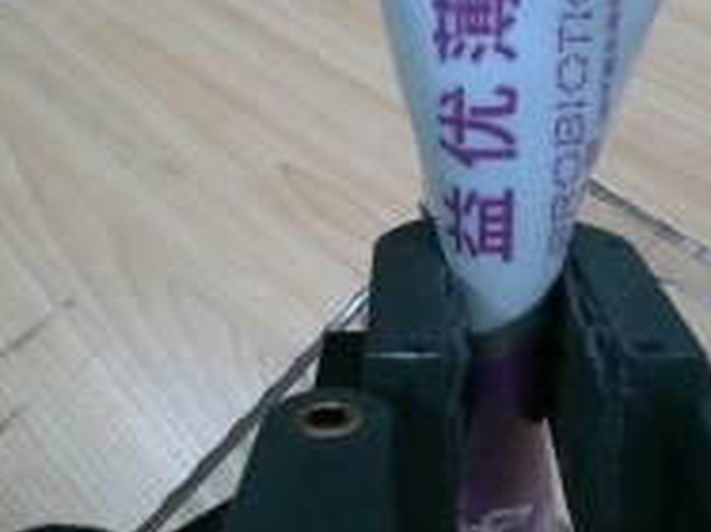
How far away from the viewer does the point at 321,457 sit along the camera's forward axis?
6.6 centimetres

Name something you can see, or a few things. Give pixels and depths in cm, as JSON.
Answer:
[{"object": "white tube", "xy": [530, 24], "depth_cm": 7.0}]

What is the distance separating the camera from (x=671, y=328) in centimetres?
7.7

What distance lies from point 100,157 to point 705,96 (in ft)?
0.71

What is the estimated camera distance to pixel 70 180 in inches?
11.33

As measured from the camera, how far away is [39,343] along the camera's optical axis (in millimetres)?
251

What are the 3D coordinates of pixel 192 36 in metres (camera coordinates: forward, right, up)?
(0.327, -0.063, 0.090)

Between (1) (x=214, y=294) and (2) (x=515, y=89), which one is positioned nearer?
(2) (x=515, y=89)

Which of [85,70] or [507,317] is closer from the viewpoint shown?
[507,317]

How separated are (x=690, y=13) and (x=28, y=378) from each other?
0.27 meters

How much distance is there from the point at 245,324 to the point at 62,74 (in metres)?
0.14

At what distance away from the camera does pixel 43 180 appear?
0.948 ft

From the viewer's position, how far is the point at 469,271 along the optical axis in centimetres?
8.8

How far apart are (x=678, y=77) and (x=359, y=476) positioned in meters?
0.27

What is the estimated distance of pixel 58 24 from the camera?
13.34 inches

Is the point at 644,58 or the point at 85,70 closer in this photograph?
the point at 644,58

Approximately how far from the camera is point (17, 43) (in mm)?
334

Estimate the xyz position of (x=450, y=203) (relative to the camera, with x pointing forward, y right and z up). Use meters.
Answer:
(0.084, 0.010, 0.006)
